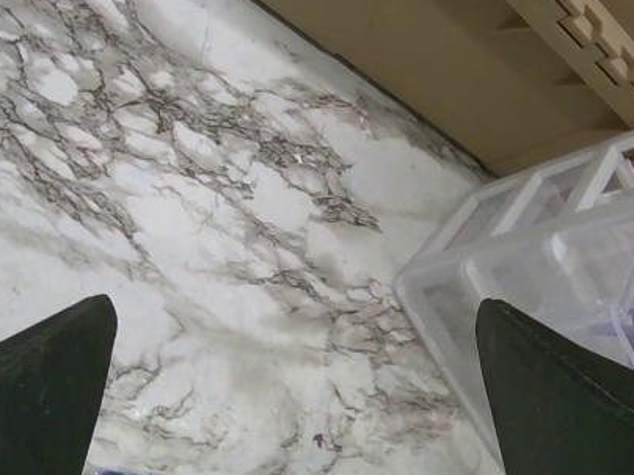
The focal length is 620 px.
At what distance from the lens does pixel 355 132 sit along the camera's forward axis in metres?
0.501

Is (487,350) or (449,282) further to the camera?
(449,282)

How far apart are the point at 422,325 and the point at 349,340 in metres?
0.076

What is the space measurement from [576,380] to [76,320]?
0.315 ft

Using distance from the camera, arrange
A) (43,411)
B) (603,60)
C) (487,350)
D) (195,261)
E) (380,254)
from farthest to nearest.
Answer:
(380,254) > (603,60) > (195,261) > (487,350) > (43,411)

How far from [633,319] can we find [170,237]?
289mm

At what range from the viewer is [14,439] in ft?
0.334

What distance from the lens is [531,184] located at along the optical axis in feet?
1.632

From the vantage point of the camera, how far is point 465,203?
1.828 feet

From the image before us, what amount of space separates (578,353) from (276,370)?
0.302 meters

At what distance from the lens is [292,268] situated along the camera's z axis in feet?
1.382

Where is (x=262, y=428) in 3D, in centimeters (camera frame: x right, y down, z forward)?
(-3.3, 11.6, 37.4)

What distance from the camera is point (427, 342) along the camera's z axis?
0.483 m

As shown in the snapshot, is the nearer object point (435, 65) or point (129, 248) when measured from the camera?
point (129, 248)

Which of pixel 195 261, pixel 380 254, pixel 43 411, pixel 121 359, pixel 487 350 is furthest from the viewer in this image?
pixel 380 254

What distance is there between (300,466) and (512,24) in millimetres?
330

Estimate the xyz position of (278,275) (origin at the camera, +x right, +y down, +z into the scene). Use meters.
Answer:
(-0.026, 0.025, 0.413)

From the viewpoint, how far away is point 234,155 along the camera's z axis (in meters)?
0.414

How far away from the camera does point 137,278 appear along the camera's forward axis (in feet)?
1.138

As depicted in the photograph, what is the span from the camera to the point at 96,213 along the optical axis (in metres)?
0.341

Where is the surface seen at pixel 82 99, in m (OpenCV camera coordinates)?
(-0.135, -0.079, 0.353)

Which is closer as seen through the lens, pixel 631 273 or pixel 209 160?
pixel 631 273

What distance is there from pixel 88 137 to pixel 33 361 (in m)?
0.266
